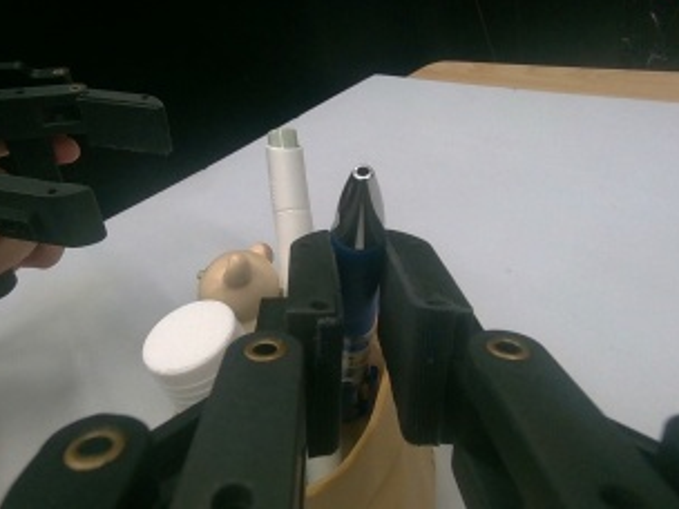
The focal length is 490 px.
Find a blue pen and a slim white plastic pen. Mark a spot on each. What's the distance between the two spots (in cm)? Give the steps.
Blue pen: at (358, 233), depth ≈ 9.5 cm
Slim white plastic pen: at (284, 152), depth ≈ 16.9 cm
Offset across the image ≈ 3.4 cm
Depth offset = 16.9 - 9.5 = 7.4 cm
Straight-line distance = √(offset across the image² + depth offset²) = √(3.4² + 7.4²) = 8.1 cm
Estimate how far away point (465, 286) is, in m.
0.261
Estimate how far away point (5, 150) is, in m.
0.237
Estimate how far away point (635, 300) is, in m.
0.222
